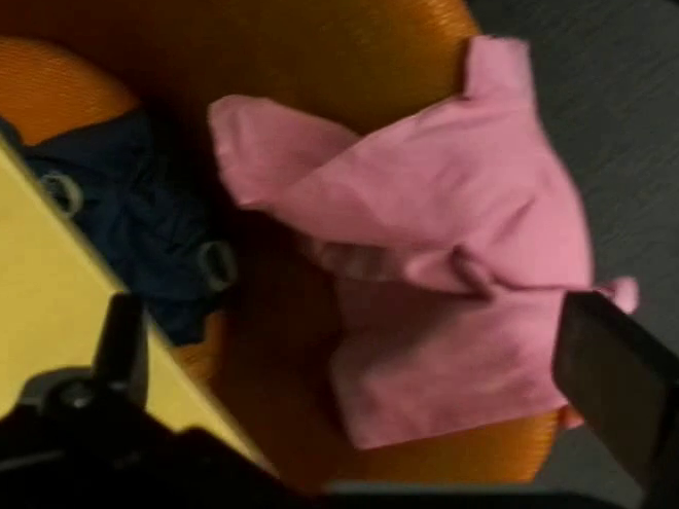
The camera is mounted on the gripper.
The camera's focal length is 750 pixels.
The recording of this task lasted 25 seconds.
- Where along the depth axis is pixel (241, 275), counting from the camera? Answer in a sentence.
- From the lens, pixel (241, 275) is about 73.2 centimetres away.
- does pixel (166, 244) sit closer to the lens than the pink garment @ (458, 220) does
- no
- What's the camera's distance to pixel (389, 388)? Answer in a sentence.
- From the lens, pixel (389, 388) is about 49.0 centimetres away.
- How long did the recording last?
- 25 seconds
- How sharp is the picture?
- It is rather soft and blurry, with little fine detail visible.
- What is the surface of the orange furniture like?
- It has a fine, grainy texture that shows where the light catches its edges.
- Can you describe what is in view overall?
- A crumpled pink cloth item lies on a curved orange surface, with a dark blue fabric item with two pale rings to its left. A flat yellow surface is at the left edge, and dark gripper parts show along the bottom and right. The floor behind is dark grey.
